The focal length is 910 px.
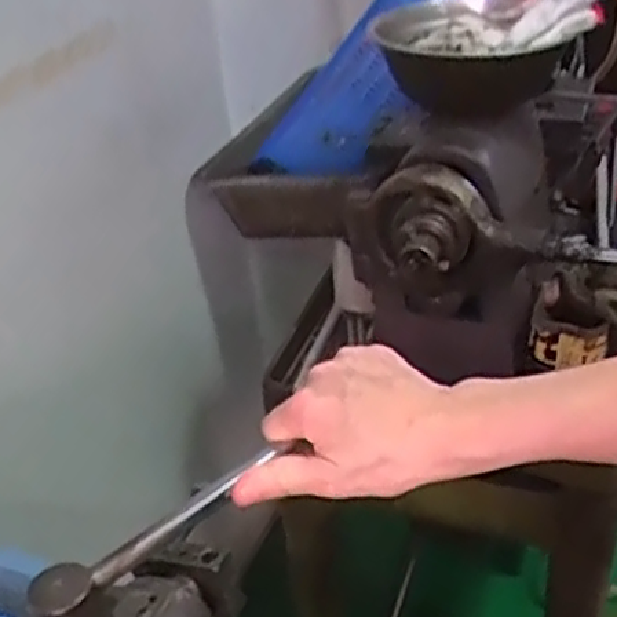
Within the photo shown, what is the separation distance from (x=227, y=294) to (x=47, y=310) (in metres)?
0.408

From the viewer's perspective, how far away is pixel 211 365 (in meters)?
1.354

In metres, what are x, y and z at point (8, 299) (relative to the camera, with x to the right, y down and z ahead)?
(-0.331, -0.009, 1.014)

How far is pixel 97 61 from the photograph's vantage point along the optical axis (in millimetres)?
1065

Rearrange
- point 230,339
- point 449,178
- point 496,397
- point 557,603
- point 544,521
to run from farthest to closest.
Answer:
point 230,339 → point 557,603 → point 544,521 → point 449,178 → point 496,397

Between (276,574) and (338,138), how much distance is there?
56.7 cm

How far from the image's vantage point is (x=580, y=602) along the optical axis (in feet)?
3.249

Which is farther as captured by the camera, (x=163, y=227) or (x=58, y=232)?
(x=163, y=227)

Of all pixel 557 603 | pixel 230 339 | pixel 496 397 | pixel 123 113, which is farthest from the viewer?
pixel 230 339

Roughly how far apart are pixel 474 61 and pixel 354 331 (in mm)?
380

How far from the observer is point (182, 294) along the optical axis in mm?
1257

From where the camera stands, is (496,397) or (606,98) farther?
(606,98)

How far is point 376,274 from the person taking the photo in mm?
821

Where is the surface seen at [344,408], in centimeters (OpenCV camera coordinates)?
(1.8, 4.9, 44.4)

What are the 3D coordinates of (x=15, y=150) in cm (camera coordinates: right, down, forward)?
(-31.7, -17.1, 100.6)

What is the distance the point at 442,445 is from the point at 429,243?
1.072 ft

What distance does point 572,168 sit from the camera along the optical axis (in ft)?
3.280

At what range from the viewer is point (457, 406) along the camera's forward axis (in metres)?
0.439

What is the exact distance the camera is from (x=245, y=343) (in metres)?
1.502

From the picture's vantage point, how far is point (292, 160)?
1.267 metres

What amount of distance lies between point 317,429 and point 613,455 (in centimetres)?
14.2

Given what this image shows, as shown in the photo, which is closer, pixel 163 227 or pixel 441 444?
pixel 441 444

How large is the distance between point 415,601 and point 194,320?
776 mm
